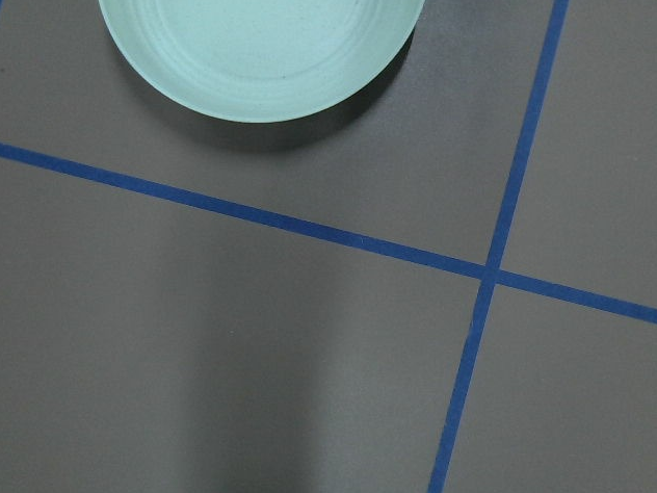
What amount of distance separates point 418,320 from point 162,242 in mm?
194

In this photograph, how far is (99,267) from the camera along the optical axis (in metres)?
0.35

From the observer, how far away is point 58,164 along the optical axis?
353 mm

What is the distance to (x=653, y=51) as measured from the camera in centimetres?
34.1

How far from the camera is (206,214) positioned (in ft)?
1.15

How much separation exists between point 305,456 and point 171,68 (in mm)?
291

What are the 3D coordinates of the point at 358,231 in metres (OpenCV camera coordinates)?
(0.021, -0.011, 0.347)

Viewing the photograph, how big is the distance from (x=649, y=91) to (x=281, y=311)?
308 mm

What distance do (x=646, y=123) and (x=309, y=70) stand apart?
9.58 inches

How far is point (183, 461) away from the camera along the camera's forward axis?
34.9cm

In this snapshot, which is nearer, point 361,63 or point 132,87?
point 361,63

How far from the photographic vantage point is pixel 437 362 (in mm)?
344

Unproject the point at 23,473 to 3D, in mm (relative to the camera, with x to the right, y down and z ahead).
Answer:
(-225, 167, 352)

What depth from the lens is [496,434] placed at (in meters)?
0.34

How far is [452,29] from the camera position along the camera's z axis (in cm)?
34.5

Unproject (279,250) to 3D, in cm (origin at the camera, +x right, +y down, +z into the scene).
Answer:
(-3.6, 0.3, 34.8)

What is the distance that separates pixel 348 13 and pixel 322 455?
31.8 cm

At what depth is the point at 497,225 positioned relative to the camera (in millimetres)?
343

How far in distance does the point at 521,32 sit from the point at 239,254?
0.849 ft
